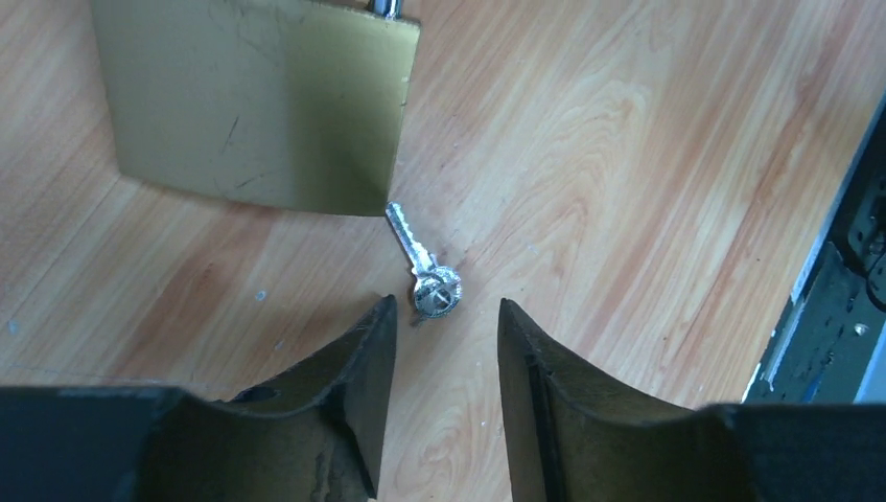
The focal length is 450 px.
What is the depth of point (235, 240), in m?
0.131
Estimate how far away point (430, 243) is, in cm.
15.9
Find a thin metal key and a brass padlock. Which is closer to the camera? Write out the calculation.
Thin metal key: at (435, 293), depth ≈ 16.0 cm
Brass padlock: at (256, 86), depth ≈ 11.7 cm
Depths: 11.7 < 16.0
Closer: brass padlock
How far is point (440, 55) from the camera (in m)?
0.154
